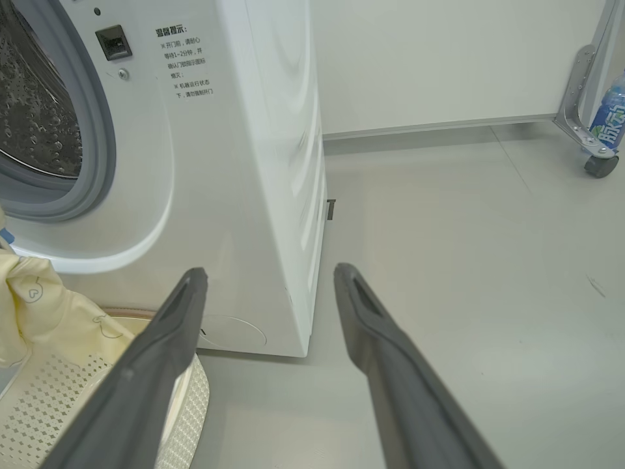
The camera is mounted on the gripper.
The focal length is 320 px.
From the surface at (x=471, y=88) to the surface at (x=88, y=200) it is 789 millimeters.
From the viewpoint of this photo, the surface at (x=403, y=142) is 927 millimeters away.
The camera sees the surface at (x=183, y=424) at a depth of 361 millimeters.
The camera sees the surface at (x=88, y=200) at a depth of 325 millimeters.
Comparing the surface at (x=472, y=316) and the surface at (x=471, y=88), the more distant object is the surface at (x=471, y=88).
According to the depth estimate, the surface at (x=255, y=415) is 451 millimeters from the camera.
